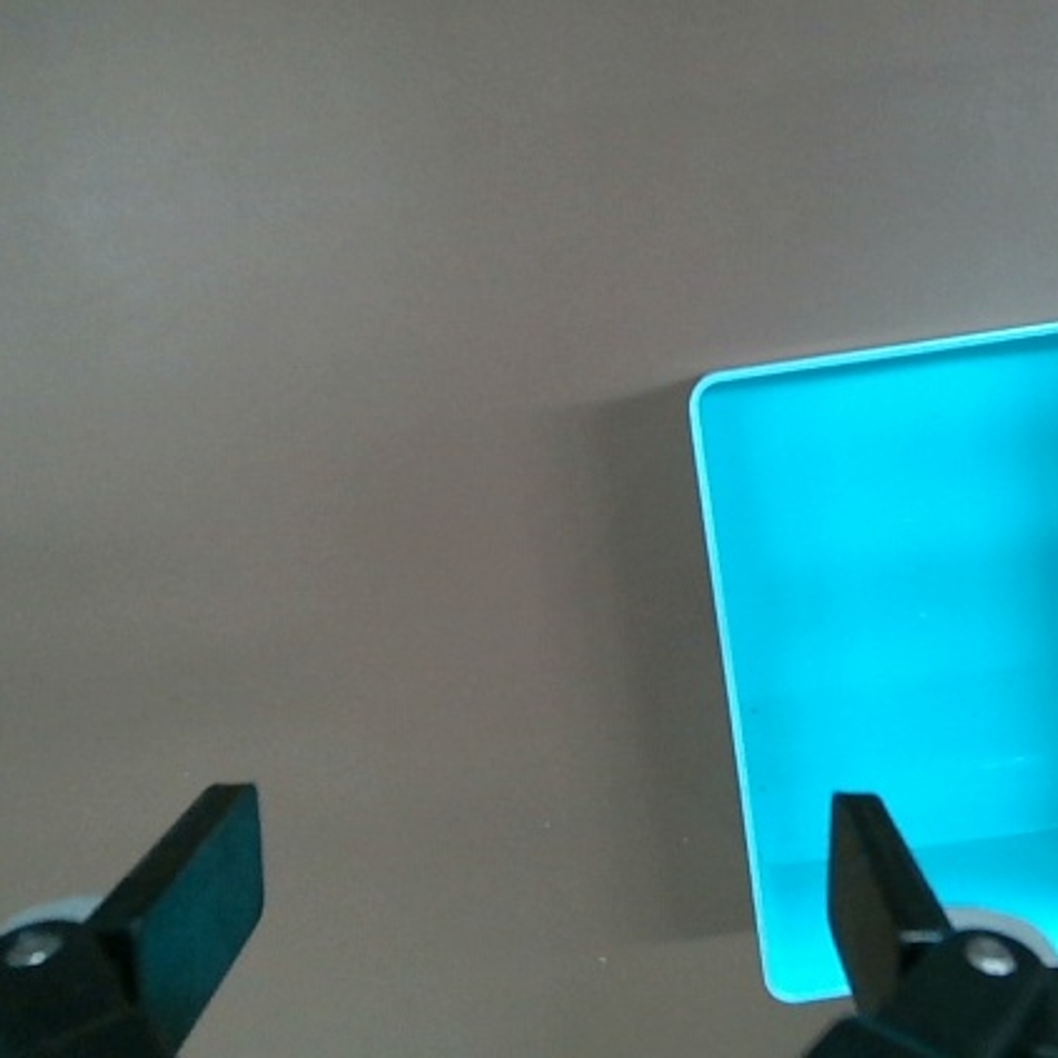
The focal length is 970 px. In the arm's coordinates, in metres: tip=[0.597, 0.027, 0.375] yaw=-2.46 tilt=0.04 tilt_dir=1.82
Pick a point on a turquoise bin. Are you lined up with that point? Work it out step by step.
Turquoise bin: at (971, 537)
Where the gripper would land: (602, 466)
Gap right in the picture ≈ 0.207 m
Gap up in the picture ≈ -0.043 m
Picture right, in the arm's axes = (cos(yaw), sin(yaw)) = (cos(-2.46), sin(-2.46)) = (-0.777, -0.630)
Picture up, in the arm's axes = (-sin(yaw), cos(yaw)) = (0.630, -0.777)
Move = gap right × picture right + gap up × picture up = 0.207 × (-0.777, -0.630) + (-0.043) × (0.630, -0.777) = (-0.188, -0.097) m
New position = tip + move = (0.597, 0.027) + (-0.188, -0.097) = (0.409, -0.070) m
Length of the move = √((-0.188)² + (-0.097)²) = 0.212 m
Lined up (within 0.02 m)? 0.212 ≥ 0.02, so no
